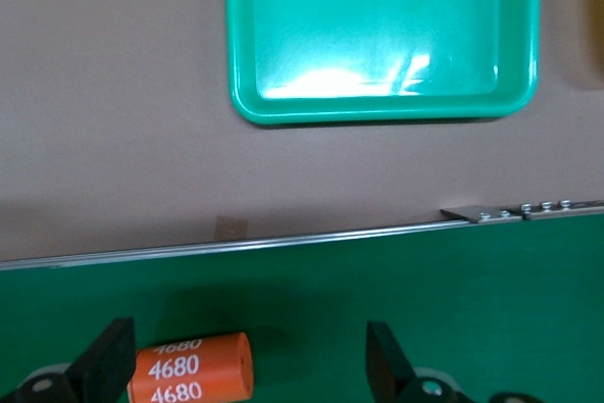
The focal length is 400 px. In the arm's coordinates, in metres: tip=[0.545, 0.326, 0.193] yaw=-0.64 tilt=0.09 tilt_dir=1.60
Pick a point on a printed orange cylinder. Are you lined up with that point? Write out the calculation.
Printed orange cylinder: pixel (188, 374)
Spot straight below the gripper: (273, 259)
Gap right in the picture ≈ -0.052 m
Gap up in the picture ≈ -0.062 m
Picture right, in the arm's axes = (cos(yaw), sin(yaw)) = (cos(-0.64), sin(-0.64)) = (0.802, -0.597)
Picture up, in the arm's axes = (-sin(yaw), cos(yaw)) = (0.597, 0.802)
Move = gap right × picture right + gap up × picture up = -0.052 × (0.802, -0.597) + (-0.062) × (0.597, 0.802) = (-0.079, -0.019) m
Goal = tip + move = (0.545, 0.326) + (-0.079, -0.019) = (0.466, 0.307) m
Length of the move = √((-0.079)² + (-0.019)²) = 0.081 m
Lined up (within 0.02 m)? 0.081 ≥ 0.02, so no
